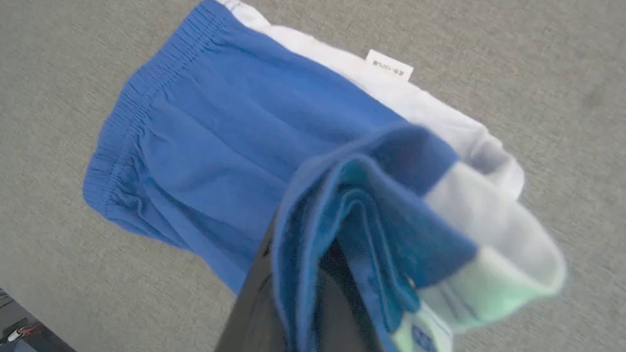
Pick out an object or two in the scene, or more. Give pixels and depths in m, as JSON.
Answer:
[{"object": "garment", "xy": [236, 130], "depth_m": 0.168}]

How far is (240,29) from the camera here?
175mm

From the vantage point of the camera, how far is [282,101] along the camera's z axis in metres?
0.168

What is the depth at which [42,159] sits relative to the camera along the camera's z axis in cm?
18.9

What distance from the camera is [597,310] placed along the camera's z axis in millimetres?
163

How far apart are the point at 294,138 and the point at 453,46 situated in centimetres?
10.1

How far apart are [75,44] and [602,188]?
1.040ft

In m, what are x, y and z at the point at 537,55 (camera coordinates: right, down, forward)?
(0.120, -0.065, 0.175)

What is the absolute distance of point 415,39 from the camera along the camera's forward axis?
0.177 m

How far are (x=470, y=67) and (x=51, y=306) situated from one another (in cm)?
30.1

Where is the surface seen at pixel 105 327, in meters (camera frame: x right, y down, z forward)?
(-0.134, 0.098, 0.188)

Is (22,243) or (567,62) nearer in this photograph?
(567,62)

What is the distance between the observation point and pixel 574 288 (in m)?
0.164

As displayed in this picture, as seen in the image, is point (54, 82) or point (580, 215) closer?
point (580, 215)

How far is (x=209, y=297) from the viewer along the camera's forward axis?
177mm

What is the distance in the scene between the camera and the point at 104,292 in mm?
187

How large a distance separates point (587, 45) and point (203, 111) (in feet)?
0.695
